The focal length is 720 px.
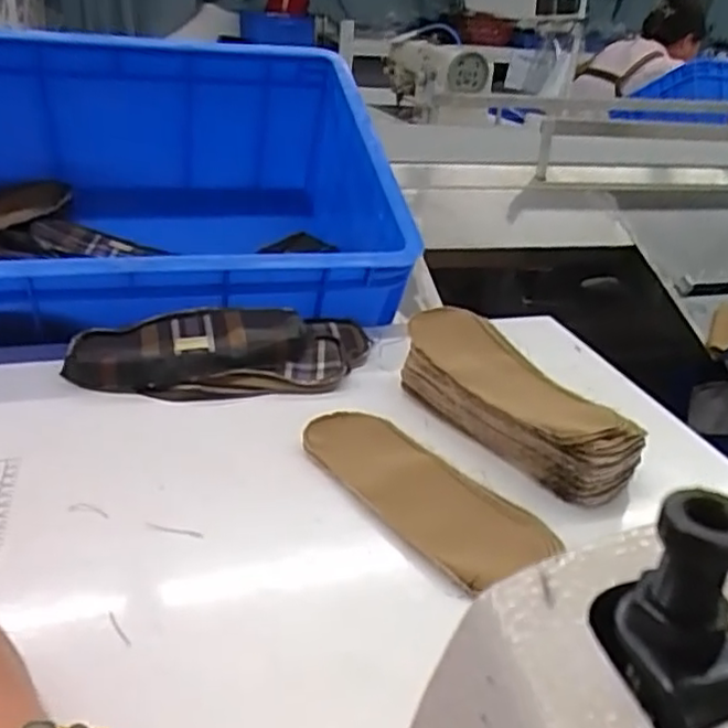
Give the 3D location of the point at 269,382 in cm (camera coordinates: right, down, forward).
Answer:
(-7.4, 1.4, 56.3)

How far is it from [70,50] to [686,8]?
6.791 feet

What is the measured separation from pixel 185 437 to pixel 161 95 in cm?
47.5

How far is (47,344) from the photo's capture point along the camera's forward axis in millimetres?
602

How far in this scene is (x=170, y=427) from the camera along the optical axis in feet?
1.728

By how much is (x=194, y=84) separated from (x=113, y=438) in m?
0.471

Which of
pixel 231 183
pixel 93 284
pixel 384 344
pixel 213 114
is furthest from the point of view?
pixel 231 183

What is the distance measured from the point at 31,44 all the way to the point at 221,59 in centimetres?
19.3

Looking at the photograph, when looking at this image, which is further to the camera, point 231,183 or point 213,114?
point 231,183

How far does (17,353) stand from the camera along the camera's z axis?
58.7 centimetres

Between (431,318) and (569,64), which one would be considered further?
(569,64)

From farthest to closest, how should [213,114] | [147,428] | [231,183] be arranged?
[231,183]
[213,114]
[147,428]

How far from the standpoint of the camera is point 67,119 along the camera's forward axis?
2.725 feet

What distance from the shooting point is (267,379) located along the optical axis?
1.845ft

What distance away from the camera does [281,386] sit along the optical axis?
0.565 m

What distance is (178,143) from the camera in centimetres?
87.6

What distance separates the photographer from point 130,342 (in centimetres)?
57.8

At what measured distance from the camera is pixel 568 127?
108.4 centimetres

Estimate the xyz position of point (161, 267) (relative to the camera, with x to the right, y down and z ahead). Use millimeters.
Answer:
(-169, -80, 601)

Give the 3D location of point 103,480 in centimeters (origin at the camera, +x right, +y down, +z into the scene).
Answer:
(-16.7, 7.5, 46.3)

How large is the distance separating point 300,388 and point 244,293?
0.121 metres

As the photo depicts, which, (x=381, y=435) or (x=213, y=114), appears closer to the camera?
(x=381, y=435)

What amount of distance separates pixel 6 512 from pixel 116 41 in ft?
1.769
